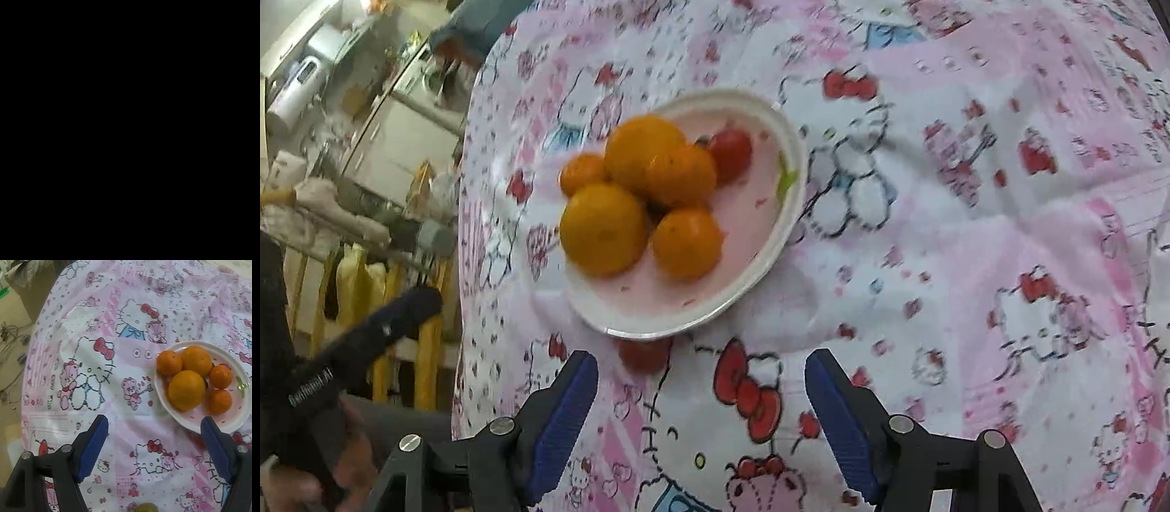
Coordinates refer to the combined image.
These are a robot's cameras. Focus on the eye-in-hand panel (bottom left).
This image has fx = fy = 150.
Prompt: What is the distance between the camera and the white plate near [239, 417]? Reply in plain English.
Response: 205 millimetres, roughly.

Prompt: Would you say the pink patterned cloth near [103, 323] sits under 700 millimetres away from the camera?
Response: yep

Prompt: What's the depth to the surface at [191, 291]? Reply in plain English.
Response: The depth is 376 millimetres.

